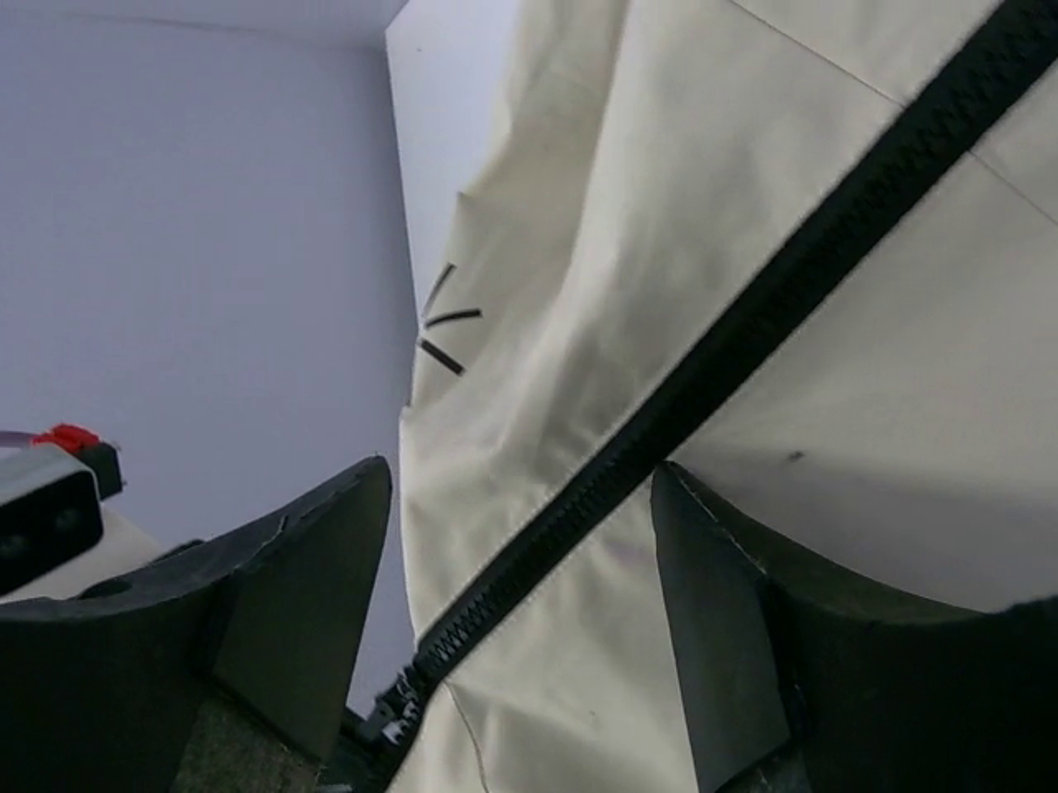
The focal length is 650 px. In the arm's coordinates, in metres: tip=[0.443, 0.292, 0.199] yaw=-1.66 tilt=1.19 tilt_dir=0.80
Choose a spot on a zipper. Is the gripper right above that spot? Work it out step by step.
Zipper: pixel (691, 400)
Where the gripper would land: (584, 461)
Offset right in the picture ≈ 0.020 m
Offset up in the picture ≈ 0.018 m
Picture right, in the arm's axes = (cos(yaw), sin(yaw)) = (cos(-1.66), sin(-1.66)) = (-0.089, -0.996)
Picture up, in the arm's axes = (-sin(yaw), cos(yaw)) = (0.996, -0.089)
Move = offset right × picture right + offset up × picture up = 0.020 × (-0.089, -0.996) + 0.018 × (0.996, -0.089) = (0.016, -0.022) m
New position = tip + move = (0.443, 0.292) + (0.016, -0.022) = (0.459, 0.270) m
Distance to move = √(0.016² + (-0.022)²) = 0.027 m
Lined up (within 0.02 m)? 0.027 ≥ 0.02, so no
